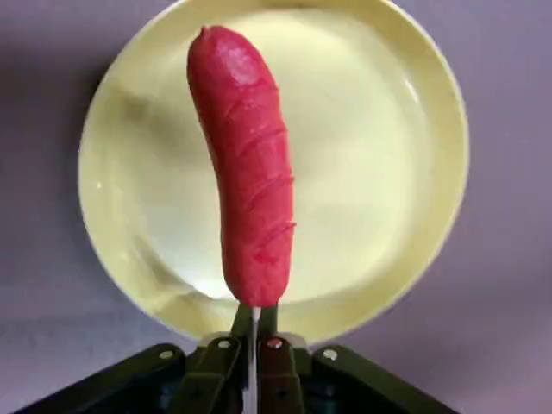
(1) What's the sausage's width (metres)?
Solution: about 0.025 m
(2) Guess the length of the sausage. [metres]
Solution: about 0.094 m
